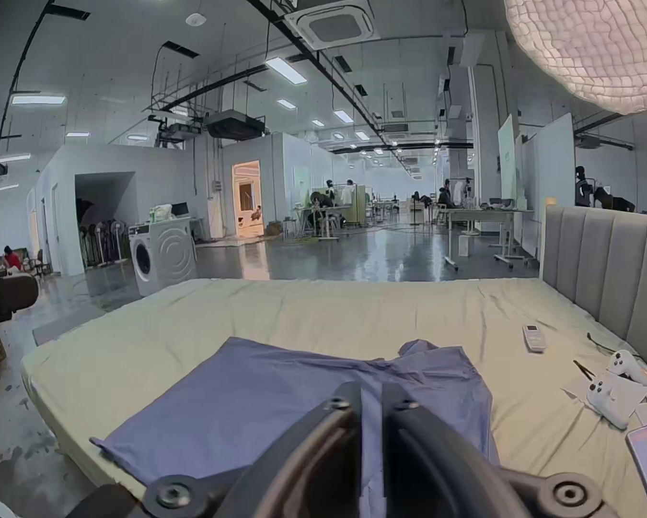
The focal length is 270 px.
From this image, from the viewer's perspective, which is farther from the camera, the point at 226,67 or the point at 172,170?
the point at 172,170

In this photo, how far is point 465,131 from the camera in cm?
662.0

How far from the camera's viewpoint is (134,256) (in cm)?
276.6

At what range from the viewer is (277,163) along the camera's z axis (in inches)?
303.06

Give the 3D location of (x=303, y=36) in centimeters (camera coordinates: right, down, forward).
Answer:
(-42.2, -305.0, 297.2)

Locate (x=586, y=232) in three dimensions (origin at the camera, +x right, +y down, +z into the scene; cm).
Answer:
(85.2, -10.0, 60.1)

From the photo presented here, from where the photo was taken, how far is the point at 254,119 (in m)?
7.251

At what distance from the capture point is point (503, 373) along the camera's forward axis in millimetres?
462

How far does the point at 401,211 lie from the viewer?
7.695m

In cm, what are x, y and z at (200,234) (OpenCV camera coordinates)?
(-390.3, -78.4, 812.9)

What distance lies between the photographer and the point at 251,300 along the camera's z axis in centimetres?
112.7

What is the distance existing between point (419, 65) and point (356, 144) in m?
3.120

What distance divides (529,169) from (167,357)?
4402 mm

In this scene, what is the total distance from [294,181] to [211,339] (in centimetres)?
765.0

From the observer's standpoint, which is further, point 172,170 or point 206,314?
point 172,170

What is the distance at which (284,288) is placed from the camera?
1.253 metres

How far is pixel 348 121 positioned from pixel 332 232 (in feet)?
11.810

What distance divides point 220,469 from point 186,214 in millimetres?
8683

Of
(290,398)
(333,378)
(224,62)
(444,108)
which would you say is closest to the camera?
(290,398)

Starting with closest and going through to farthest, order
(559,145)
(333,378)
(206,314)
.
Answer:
(333,378) → (206,314) → (559,145)

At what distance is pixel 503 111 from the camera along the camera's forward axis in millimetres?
4668

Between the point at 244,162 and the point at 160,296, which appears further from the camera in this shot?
the point at 244,162

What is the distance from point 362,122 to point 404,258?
5.666 meters
